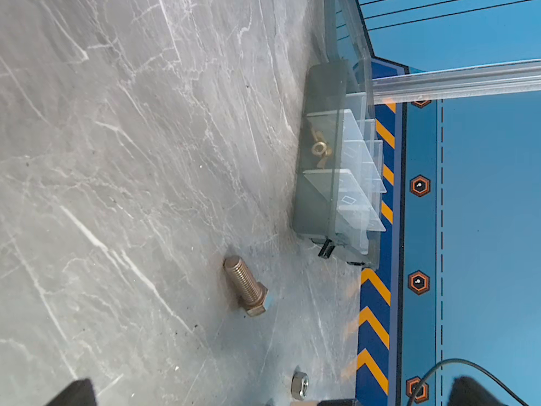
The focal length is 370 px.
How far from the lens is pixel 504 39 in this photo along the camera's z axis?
0.679 meters

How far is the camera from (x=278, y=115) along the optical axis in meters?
0.366

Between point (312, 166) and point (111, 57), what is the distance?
257 mm

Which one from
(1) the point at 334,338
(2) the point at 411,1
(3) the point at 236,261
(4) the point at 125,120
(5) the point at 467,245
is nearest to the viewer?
(4) the point at 125,120

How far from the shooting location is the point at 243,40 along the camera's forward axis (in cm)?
30.1

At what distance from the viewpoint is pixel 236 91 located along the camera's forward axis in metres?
0.292

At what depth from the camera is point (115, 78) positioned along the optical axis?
18.7 centimetres

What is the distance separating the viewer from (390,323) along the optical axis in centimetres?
79.3

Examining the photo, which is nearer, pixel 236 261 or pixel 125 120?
pixel 125 120

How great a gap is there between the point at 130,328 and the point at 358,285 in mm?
597

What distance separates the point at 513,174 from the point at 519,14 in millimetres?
288

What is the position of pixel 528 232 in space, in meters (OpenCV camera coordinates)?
(0.507, 0.054, 0.722)

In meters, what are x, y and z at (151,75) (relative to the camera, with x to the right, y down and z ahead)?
(-0.068, -0.068, 0.210)

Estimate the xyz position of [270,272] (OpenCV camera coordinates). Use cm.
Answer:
(-0.1, 6.2, 35.8)

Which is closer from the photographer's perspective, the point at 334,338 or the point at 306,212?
the point at 306,212

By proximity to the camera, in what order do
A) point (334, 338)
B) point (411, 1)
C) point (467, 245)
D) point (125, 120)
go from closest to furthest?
point (125, 120) < point (334, 338) < point (411, 1) < point (467, 245)

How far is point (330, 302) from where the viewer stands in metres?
0.546

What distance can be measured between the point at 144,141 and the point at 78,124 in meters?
0.041

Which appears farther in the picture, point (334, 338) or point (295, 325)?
point (334, 338)

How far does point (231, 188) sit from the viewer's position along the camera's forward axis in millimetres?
289

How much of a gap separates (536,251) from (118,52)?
31.81 inches

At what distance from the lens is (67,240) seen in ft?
0.545

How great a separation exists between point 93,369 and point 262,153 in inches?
8.26
